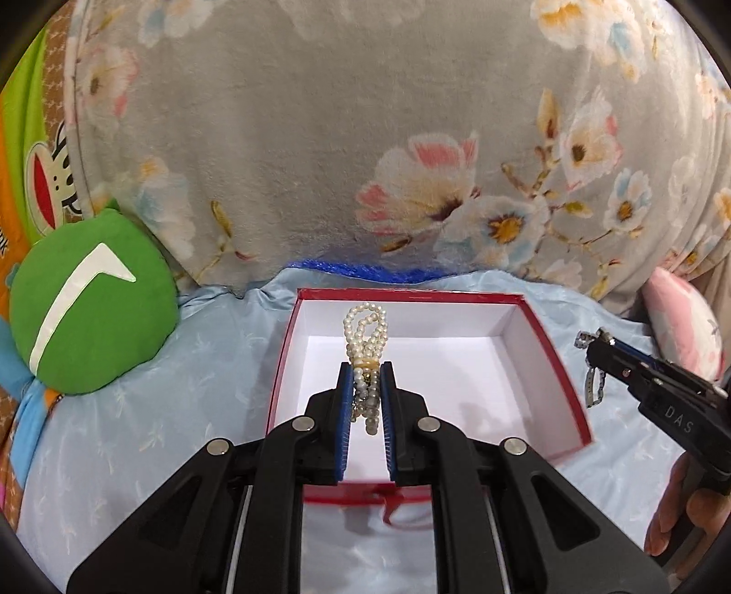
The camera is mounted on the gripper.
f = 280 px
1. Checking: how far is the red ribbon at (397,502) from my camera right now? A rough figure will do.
19 centimetres
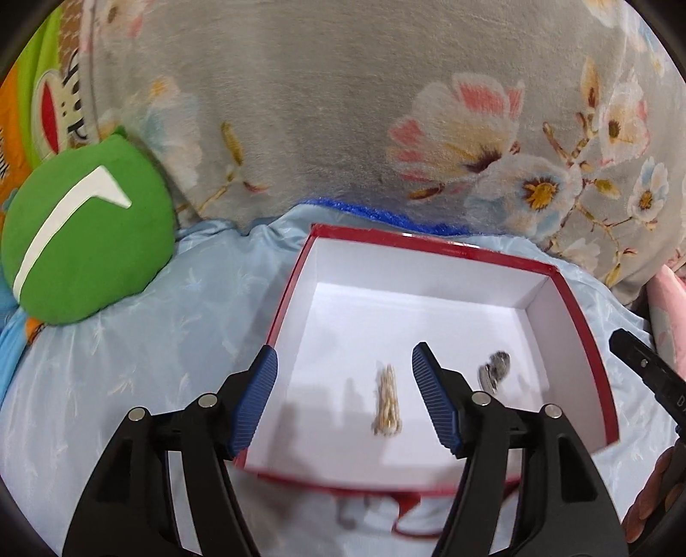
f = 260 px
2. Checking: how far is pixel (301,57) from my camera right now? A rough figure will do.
23 centimetres
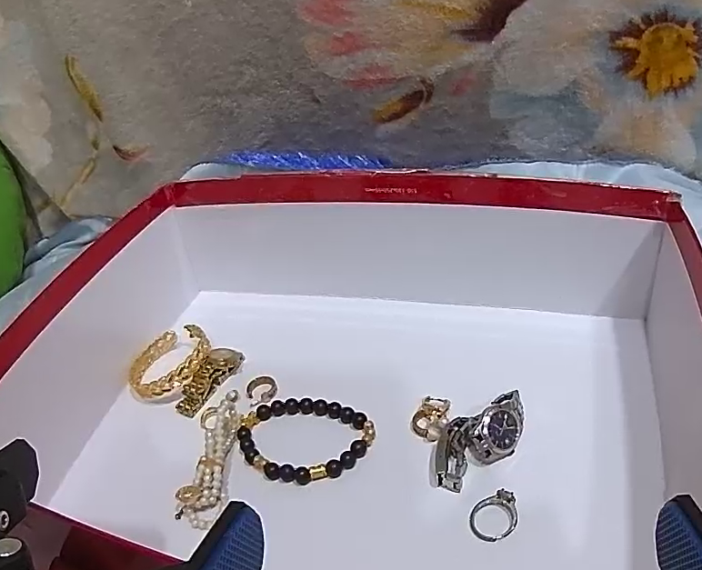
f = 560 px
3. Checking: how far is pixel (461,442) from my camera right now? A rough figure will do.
26 centimetres
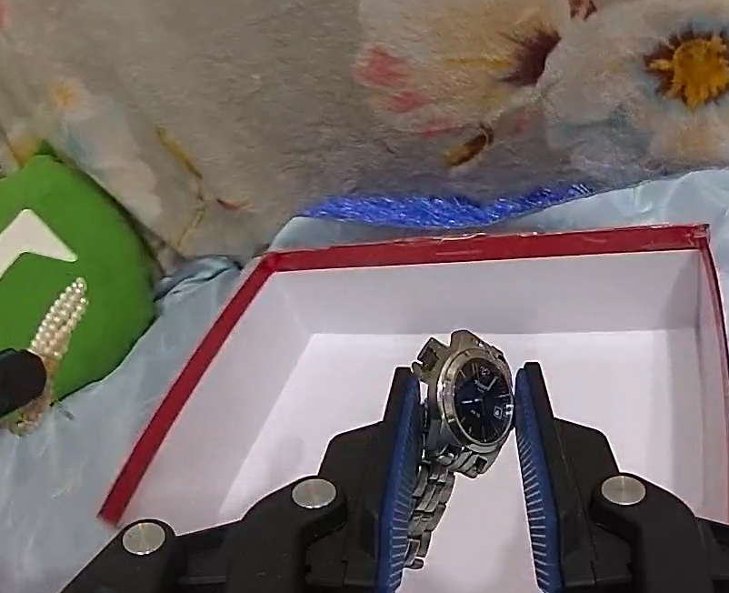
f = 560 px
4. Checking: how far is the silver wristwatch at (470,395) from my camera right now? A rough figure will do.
12 centimetres
